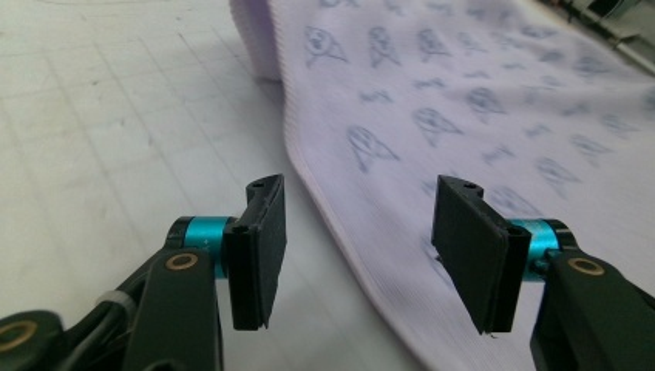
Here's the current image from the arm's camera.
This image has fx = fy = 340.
Prompt: Find the distance between point x=95, y=135 and point x=147, y=257. Answer in inches. Return JSON.
Response: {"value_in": 2.2}

Prompt: Taking point x=147, y=257 as the closer one, how much farther is point x=373, y=192? Answer in inches. Return JSON.
Response: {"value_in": 1.5}

Prompt: Which is further off, point x=264, y=252 or point x=217, y=132? Return JSON.
Response: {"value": "point x=217, y=132"}

Prompt: Give me the range from the camera to point x=462, y=192. Answer in inches. Return JSON.
Response: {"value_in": 3.5}

Prompt: Along the viewing direction, how far away is point x=95, y=135? Answer in inches. Return JSON.
Response: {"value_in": 5.0}

Prompt: How far does the camera sit from point x=524, y=305? Answer in inches. Return JSON.
Response: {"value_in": 5.5}

